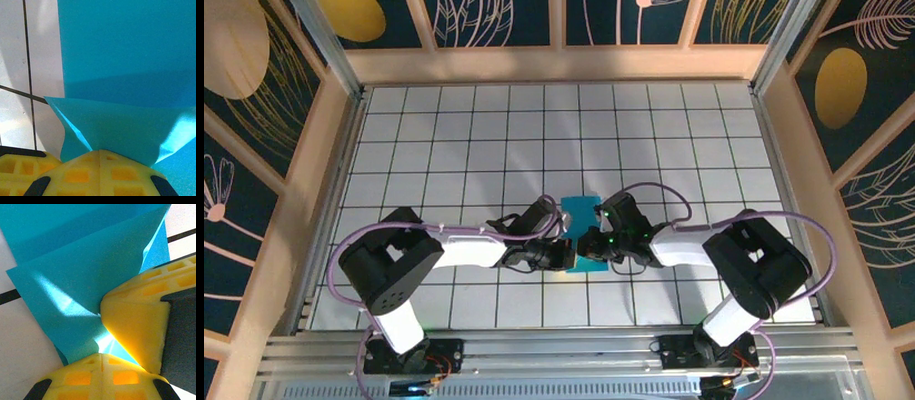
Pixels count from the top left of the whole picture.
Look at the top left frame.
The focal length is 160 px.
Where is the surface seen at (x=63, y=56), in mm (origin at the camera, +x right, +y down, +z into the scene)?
(-22, -26, 102)

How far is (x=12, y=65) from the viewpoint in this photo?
15.4 cm

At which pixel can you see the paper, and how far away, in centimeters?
(136, 49), 6.9 centimeters

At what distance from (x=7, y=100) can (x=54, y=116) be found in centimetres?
8.9

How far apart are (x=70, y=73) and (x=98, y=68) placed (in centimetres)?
2.3

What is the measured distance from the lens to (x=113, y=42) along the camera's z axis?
0.07 metres

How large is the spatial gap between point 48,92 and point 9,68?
0.07 m

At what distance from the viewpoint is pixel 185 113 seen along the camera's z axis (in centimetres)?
5.7

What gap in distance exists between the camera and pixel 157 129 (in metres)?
0.06

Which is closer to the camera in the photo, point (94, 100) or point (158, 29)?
point (158, 29)

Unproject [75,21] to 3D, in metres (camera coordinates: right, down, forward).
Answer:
(-0.012, -0.043, 0.090)

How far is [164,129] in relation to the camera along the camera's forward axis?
2.46 inches

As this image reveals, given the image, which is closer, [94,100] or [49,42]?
[94,100]

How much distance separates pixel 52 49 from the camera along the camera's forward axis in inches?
4.29

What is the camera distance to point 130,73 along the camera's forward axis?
0.07 metres

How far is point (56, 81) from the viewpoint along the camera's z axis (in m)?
0.11

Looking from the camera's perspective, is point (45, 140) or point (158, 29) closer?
point (158, 29)

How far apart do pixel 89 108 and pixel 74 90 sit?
0.065 ft
